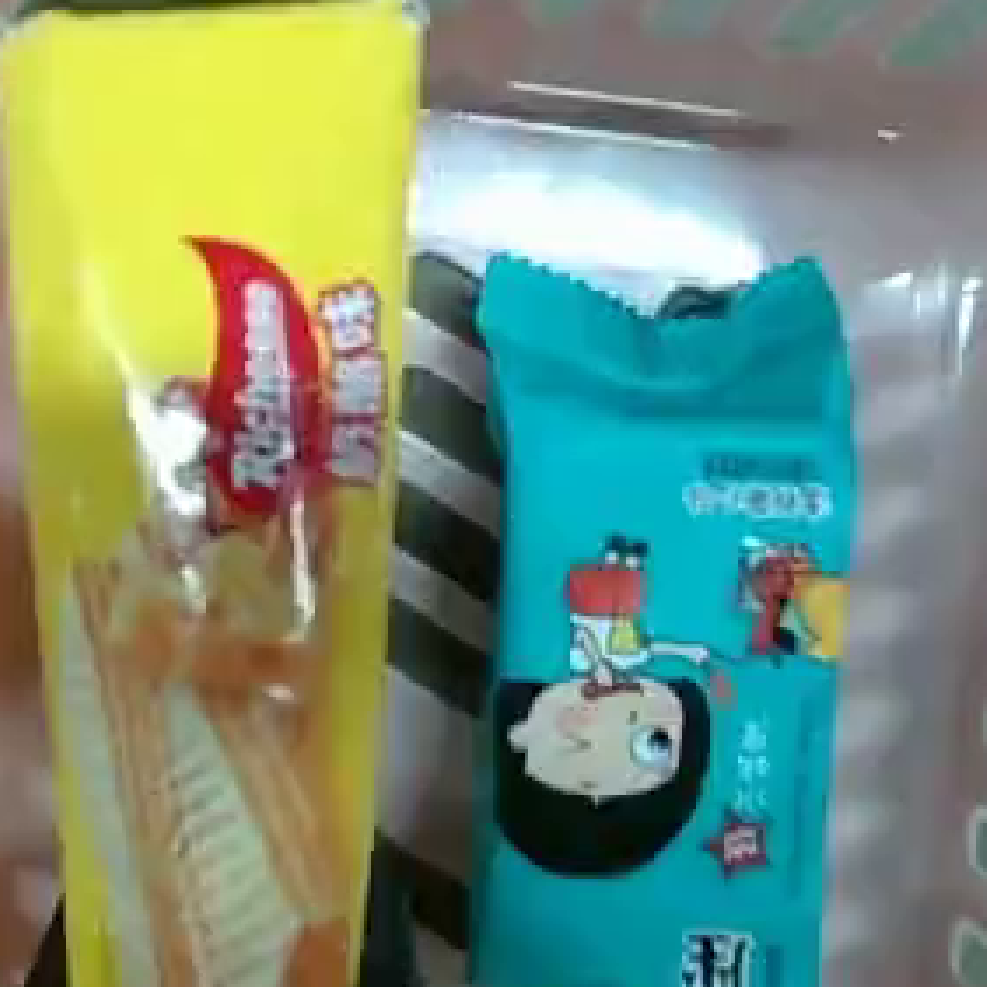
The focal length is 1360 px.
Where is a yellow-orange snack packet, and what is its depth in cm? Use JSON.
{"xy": [204, 96], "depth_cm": 10.0}
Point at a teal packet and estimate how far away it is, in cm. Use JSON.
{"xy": [680, 446], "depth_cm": 17.9}
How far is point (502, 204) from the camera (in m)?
0.211
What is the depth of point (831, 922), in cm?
21.5
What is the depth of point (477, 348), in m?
0.212
